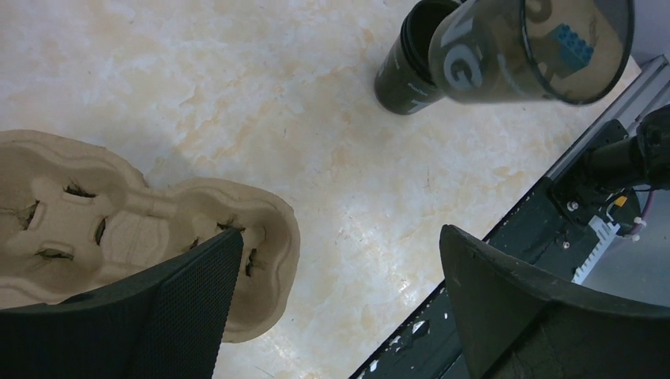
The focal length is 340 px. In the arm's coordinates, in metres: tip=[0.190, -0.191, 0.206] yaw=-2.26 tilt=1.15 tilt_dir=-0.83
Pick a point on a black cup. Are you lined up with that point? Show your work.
Black cup: pixel (405, 90)
Spot straight below the gripper: (294, 253)
Error right in the image: about 0.107 m
Error up in the image: about 0.162 m
Image right, in the arm's axes = (cos(yaw), sin(yaw)) = (cos(-2.26), sin(-2.26)) = (-0.636, -0.772)
Image up, in the arm's axes = (-sin(yaw), cos(yaw)) = (0.772, -0.636)
Move = error right * image right + error up * image up = 0.107 * (-0.636, -0.772) + 0.162 * (0.772, -0.636) = (0.057, -0.186) m
Target = tip + move = (0.190, -0.191) + (0.057, -0.186) = (0.247, -0.377) m
Length of the move = sqrt(0.057^2 + (-0.186)^2) = 0.195 m
Lined up (within 0.02 m)? 0.195 >= 0.02, so no
